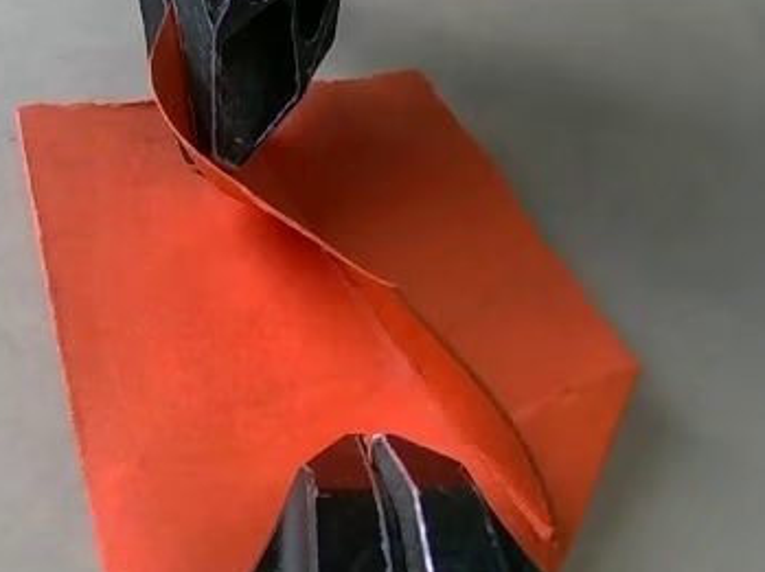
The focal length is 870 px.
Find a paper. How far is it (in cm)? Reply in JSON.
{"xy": [369, 283], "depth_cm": 12.5}
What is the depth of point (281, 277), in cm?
12.7
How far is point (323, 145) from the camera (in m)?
0.150
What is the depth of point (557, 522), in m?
0.106
